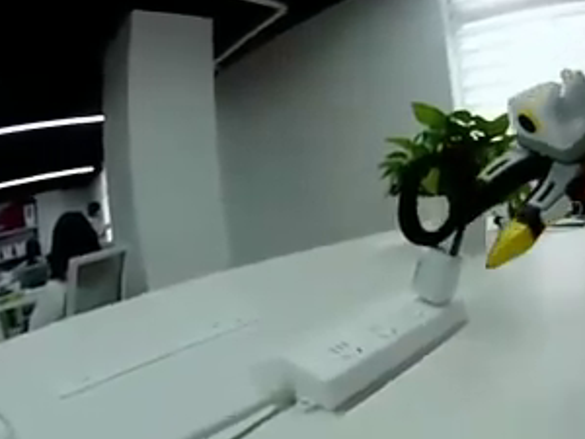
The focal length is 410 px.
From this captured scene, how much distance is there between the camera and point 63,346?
600mm

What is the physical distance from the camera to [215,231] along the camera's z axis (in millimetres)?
3398

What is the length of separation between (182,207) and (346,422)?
3.10 metres

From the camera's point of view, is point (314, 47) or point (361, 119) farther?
point (314, 47)

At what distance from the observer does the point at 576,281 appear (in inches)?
17.05

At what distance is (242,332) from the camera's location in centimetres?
49.9

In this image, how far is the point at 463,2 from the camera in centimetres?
229.3

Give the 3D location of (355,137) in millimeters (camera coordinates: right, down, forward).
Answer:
(434, -591, 2917)

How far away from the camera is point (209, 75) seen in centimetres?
330.5

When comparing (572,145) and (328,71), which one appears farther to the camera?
(328,71)

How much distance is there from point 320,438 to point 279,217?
3.39 m

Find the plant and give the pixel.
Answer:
[441, 151]

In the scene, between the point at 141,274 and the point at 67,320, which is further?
the point at 141,274

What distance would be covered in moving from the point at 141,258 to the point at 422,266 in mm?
2935

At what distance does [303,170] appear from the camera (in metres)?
3.35

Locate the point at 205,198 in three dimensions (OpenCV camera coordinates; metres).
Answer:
(-0.716, -0.185, 3.342)

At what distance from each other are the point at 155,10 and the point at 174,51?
1.392ft

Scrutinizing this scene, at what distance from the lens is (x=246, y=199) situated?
156.06 inches
